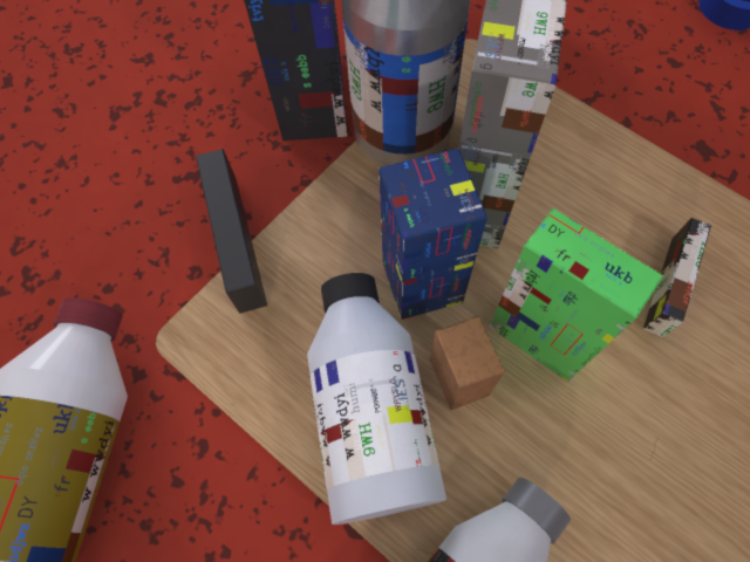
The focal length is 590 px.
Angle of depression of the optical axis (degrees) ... 66
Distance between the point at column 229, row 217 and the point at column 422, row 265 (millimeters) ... 122
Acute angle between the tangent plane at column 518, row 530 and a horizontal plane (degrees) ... 26
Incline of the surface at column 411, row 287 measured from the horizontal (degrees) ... 90
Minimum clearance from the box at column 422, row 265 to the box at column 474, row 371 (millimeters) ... 26
